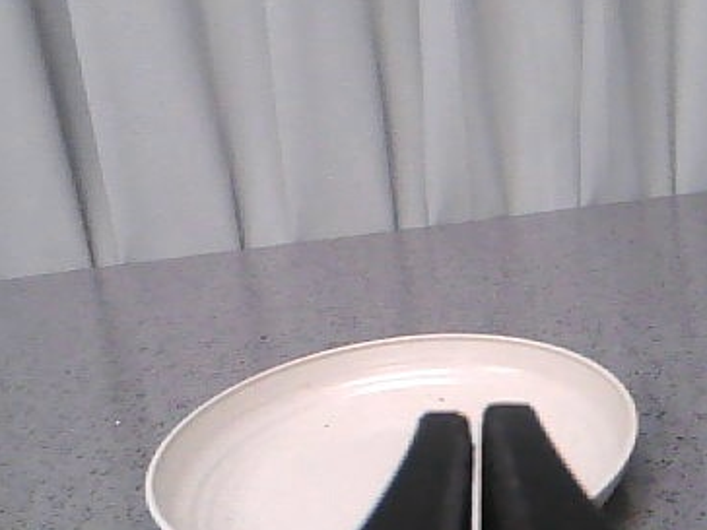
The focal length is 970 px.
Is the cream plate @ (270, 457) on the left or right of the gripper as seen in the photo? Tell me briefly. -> From what I can see, left.
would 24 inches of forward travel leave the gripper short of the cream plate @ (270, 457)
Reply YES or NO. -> NO
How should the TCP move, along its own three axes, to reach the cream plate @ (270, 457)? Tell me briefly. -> Shift 3.2 inches left, 6.8 inches down and 10.1 inches forward.
